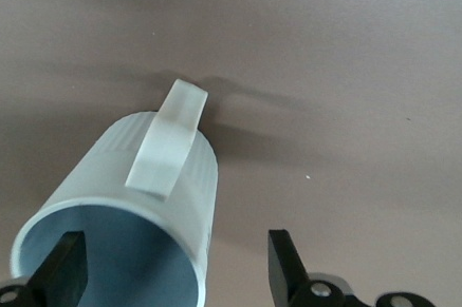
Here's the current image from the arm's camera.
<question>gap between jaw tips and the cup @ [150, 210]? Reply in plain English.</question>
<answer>From the end effector fingertips to the cup @ [150, 210] it is 0.033 m.</answer>
